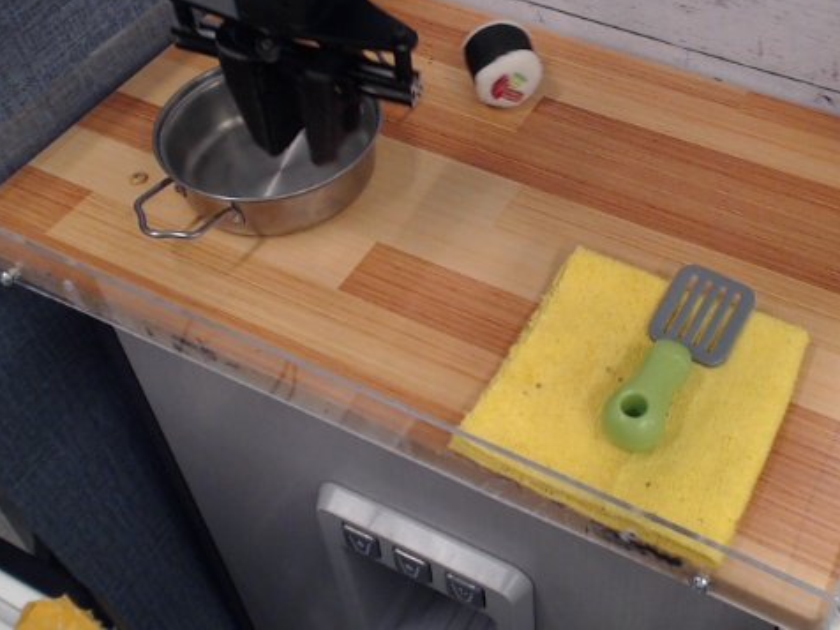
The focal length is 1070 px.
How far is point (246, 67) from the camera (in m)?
0.39
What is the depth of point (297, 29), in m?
0.38
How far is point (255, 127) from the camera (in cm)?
41.8
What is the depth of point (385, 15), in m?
0.39
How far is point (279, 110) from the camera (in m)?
0.42
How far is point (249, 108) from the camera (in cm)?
41.0
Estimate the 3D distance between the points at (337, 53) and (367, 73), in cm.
1.3
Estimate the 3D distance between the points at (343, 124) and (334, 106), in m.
0.008
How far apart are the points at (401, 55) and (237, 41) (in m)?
0.07
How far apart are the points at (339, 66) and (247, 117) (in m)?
0.05
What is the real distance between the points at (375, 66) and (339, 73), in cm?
1.4
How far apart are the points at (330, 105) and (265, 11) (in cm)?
4.0
